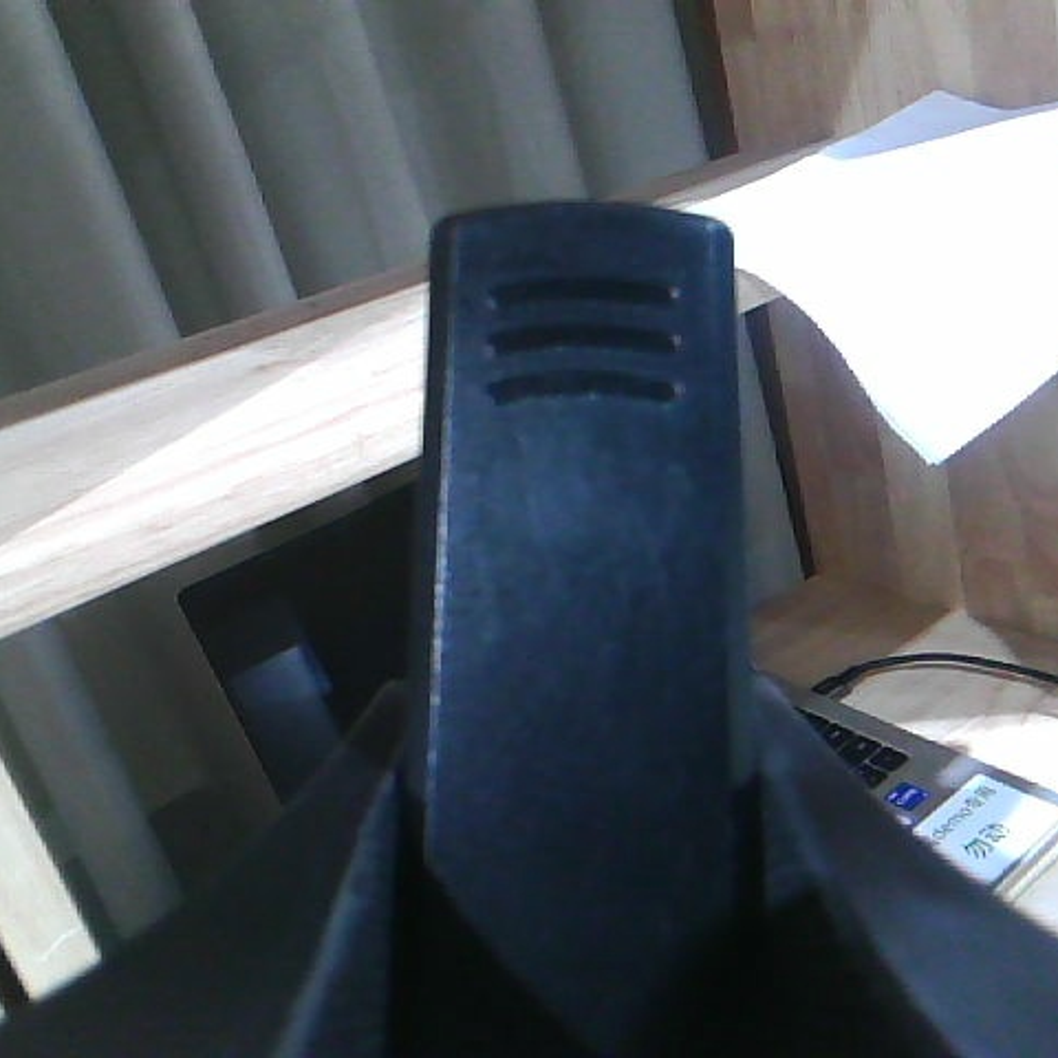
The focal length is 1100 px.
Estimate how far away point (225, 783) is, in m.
0.667
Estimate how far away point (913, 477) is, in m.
0.804
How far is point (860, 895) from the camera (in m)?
0.080
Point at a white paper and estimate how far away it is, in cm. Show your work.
Pixel: (990, 825)
Edges: (959, 790), (1024, 856)
Span in pixels = √((1024 − 959)² + (856 − 790)²) = 93 px
Physical span ≈ 5.2 cm
Distance = focal length × physical span / span in pixels = 1100 × 5.2 / 93 = 61.5 cm
